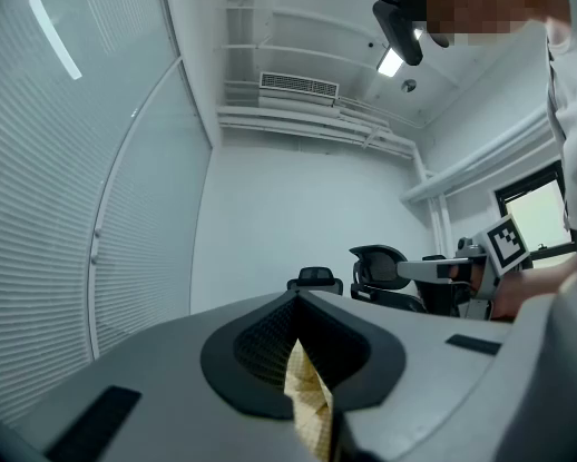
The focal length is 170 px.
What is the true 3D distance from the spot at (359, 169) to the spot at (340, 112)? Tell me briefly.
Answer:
0.89 m or so.
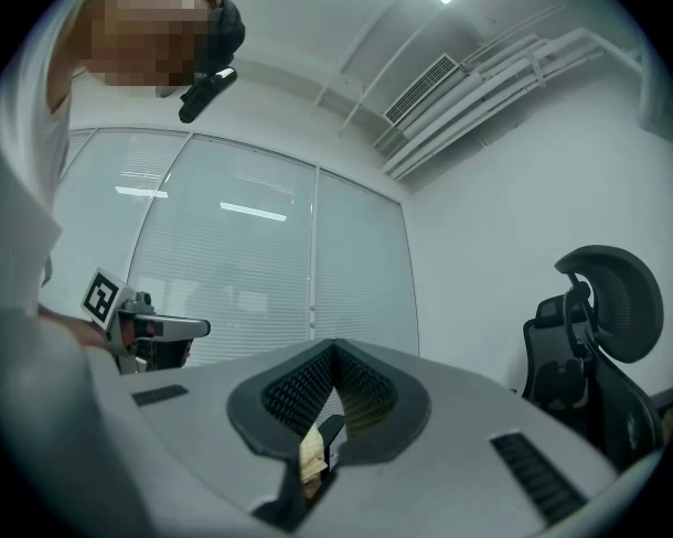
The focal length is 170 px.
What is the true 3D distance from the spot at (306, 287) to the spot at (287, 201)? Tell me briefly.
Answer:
0.64 m or so.
